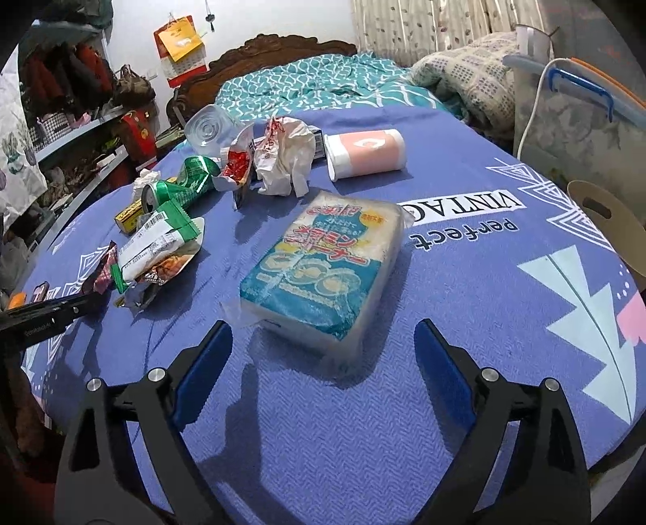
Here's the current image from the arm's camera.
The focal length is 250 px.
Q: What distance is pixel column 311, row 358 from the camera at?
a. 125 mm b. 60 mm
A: a.
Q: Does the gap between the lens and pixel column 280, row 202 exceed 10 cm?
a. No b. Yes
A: b.
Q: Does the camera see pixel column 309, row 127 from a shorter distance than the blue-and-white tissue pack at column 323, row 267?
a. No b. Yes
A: a.
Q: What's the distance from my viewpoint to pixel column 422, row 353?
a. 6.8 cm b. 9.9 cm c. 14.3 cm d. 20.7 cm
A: b.
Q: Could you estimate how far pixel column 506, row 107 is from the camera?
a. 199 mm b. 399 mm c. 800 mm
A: b.
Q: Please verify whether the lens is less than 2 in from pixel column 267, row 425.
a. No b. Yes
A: a.
